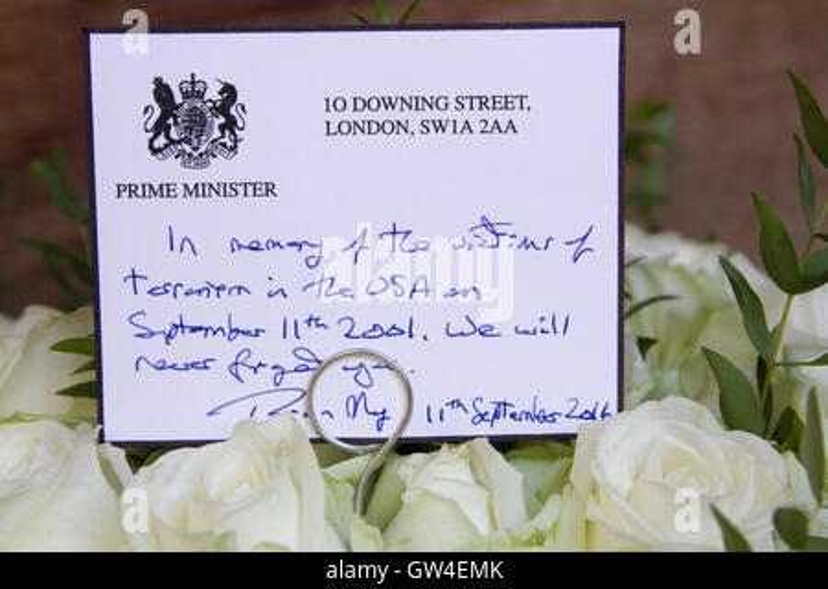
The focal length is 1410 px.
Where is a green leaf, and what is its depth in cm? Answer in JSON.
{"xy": [749, 310], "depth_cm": 39.9}
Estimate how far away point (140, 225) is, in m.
0.394
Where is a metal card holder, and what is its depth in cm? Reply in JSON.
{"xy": [363, 446], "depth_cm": 40.2}
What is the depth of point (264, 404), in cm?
40.0
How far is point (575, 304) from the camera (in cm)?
40.0
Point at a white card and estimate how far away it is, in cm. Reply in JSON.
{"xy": [357, 230], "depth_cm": 39.6}
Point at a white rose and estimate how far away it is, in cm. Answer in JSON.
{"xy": [238, 494], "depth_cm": 36.2}
